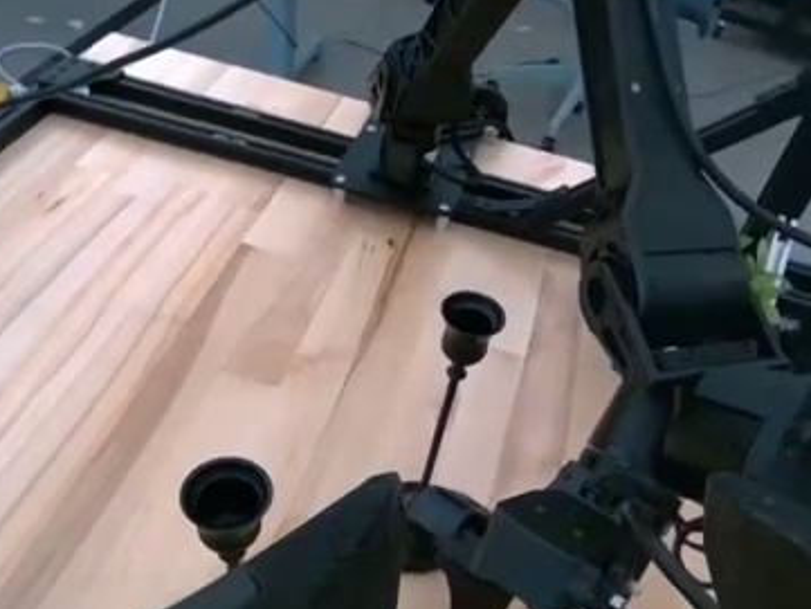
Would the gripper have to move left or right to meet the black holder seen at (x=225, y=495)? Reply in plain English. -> It's left for the black holder seen at (x=225, y=495).
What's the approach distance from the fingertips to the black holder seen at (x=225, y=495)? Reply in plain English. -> Still 15.0 centimetres.
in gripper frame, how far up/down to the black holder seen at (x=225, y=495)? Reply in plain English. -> Go 7.8 centimetres down.
